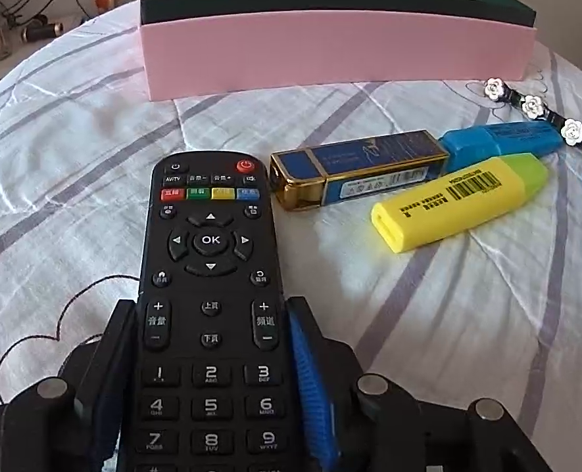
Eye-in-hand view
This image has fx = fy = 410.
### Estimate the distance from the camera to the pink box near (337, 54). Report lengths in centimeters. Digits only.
21.7

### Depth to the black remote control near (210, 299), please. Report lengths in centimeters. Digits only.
11.1

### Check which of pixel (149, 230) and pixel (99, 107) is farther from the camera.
pixel (99, 107)

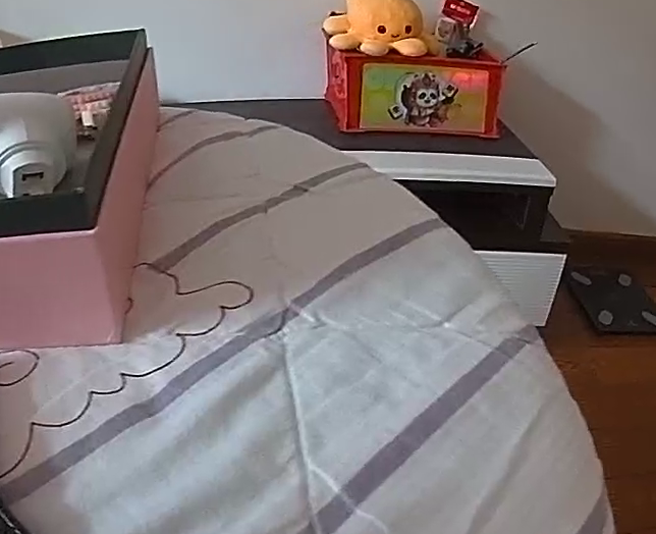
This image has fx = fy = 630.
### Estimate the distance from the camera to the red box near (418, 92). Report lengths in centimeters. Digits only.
117.3

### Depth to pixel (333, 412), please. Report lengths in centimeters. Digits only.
18.7

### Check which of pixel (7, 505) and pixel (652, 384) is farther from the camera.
pixel (652, 384)

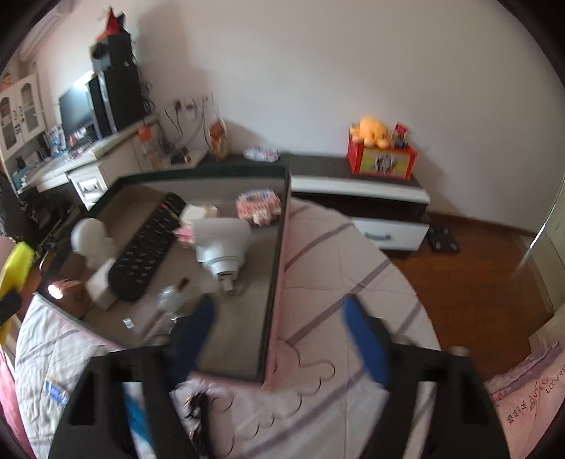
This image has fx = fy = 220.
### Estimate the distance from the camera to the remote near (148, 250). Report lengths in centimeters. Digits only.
20.9

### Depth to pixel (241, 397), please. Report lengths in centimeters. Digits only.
13.4

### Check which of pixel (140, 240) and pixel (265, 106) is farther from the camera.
pixel (265, 106)

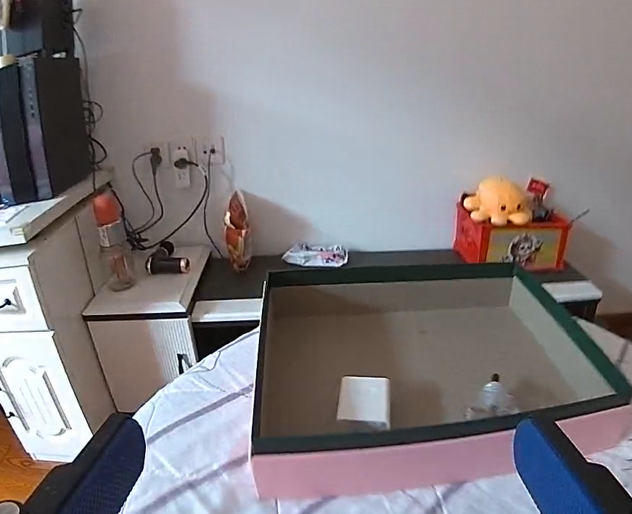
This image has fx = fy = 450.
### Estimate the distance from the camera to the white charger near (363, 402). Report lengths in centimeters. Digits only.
32.3

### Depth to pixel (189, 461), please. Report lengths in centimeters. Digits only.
29.6

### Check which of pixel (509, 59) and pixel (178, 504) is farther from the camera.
pixel (509, 59)

